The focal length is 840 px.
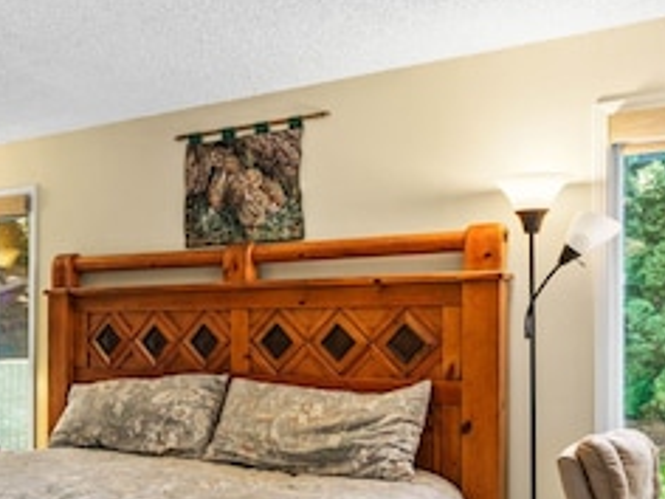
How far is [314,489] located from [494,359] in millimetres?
973

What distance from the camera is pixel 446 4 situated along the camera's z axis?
3.05 m

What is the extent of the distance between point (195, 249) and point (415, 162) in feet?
3.65

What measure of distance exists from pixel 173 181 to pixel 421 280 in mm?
1394

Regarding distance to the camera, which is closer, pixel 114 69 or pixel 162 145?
pixel 114 69

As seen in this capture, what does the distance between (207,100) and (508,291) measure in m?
1.64

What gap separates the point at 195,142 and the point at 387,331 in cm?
136

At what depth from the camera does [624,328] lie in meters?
3.36

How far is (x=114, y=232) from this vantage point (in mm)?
4288

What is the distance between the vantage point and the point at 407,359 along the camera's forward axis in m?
3.48

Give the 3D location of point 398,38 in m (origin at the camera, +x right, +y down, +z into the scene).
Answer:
(0.21, -0.77, 3.35)

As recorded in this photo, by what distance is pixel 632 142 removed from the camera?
3336mm

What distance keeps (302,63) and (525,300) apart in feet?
4.24

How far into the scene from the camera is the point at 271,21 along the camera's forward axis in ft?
10.1

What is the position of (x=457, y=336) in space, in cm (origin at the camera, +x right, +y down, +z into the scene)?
(46, 35, 339)

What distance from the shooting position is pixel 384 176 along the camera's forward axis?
3.71 metres

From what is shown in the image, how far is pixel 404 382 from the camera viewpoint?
136 inches

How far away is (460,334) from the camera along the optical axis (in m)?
3.38

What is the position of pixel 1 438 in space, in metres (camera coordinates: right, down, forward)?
(-1.93, 1.10, 4.54)
